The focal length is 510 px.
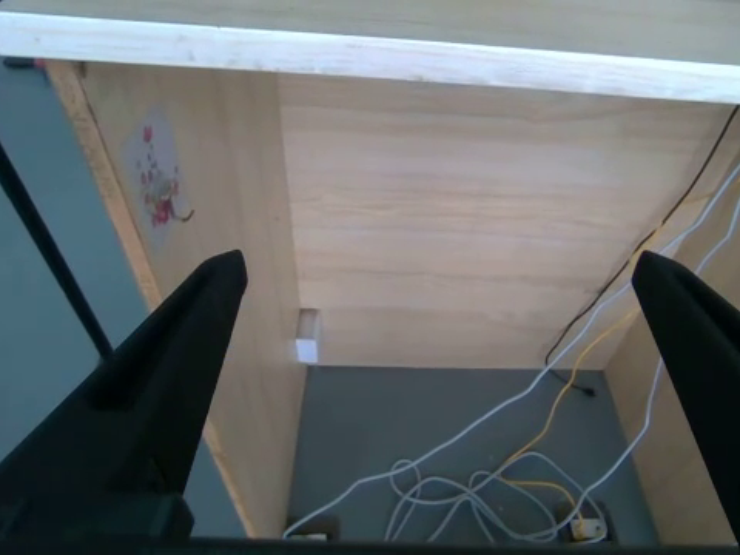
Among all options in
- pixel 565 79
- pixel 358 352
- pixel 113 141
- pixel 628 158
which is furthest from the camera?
pixel 358 352

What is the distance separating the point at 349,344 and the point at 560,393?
53.8 centimetres

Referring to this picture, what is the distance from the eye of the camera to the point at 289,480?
107.0 centimetres

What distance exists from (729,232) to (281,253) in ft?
2.571

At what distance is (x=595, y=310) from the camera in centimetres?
114.1

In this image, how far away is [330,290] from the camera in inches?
43.35

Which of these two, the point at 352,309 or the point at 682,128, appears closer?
the point at 682,128

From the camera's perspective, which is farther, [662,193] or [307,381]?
[307,381]

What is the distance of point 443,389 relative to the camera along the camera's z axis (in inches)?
49.76

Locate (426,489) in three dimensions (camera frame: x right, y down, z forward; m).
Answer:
(0.126, 0.463, 1.114)

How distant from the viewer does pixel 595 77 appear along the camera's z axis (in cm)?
17.5

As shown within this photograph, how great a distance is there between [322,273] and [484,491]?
587 millimetres

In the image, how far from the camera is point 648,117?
0.817 meters

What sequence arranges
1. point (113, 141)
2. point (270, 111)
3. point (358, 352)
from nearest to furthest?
point (113, 141)
point (270, 111)
point (358, 352)

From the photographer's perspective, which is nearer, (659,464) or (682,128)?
(682,128)

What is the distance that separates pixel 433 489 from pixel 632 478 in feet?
1.500

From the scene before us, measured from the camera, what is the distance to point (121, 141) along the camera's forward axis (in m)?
0.239

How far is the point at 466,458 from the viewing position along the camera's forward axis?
3.789ft

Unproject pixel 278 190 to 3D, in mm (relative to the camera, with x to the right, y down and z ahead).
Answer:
(-136, -130, 805)

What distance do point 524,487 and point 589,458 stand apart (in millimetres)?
177

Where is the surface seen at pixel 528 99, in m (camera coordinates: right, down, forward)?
(0.249, -0.277, 0.800)

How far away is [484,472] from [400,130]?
76.3 cm

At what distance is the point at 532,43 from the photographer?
0.172 m
